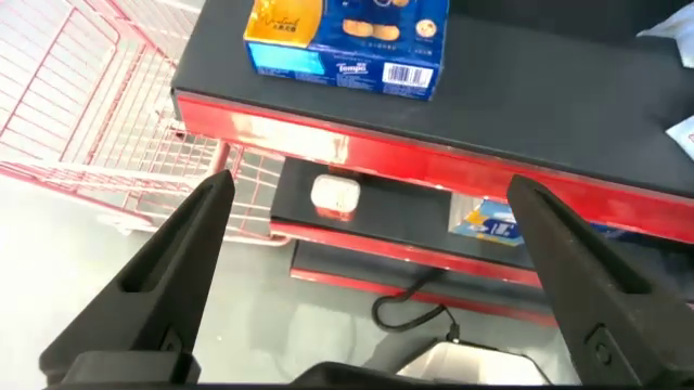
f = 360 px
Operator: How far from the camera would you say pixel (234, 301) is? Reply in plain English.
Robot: The camera is separated from pixel (234, 301) by 48.8 inches.
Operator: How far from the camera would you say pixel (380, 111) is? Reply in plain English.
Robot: The camera is separated from pixel (380, 111) by 12.9 inches.
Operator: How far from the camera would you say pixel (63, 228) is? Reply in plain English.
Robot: The camera is separated from pixel (63, 228) by 50.4 inches.
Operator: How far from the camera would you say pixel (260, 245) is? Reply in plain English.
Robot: The camera is separated from pixel (260, 245) by 50.3 inches.
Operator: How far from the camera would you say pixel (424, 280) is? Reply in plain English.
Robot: The camera is separated from pixel (424, 280) by 43.0 inches.
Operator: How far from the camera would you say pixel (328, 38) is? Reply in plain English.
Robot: The camera is separated from pixel (328, 38) by 11.4 inches.
